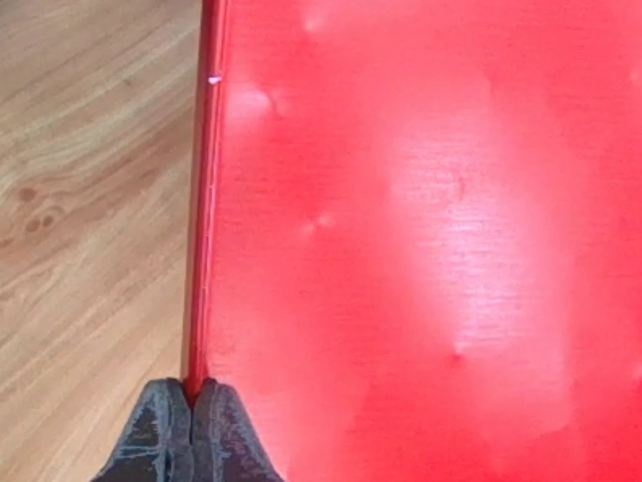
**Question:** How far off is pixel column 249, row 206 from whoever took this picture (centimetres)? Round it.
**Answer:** Maybe 16 centimetres.

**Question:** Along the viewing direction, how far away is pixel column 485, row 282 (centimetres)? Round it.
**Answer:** Looks like 18 centimetres.

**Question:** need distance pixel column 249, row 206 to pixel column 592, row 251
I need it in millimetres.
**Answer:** Around 66 millimetres.

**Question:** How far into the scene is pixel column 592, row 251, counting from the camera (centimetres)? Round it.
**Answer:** That's 19 centimetres.

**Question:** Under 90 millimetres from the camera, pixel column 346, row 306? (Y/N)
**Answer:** N

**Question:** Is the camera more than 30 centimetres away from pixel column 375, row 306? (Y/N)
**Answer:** N

